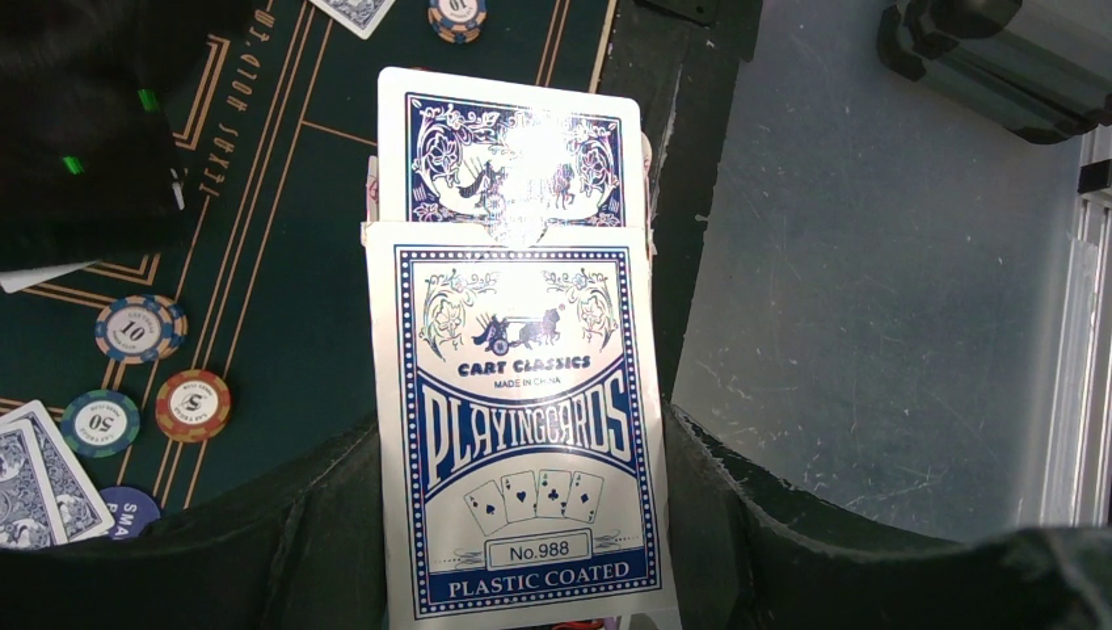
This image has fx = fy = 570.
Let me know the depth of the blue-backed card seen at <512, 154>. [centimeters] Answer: About 12.8 centimeters
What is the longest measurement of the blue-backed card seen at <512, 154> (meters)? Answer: About 0.062 meters
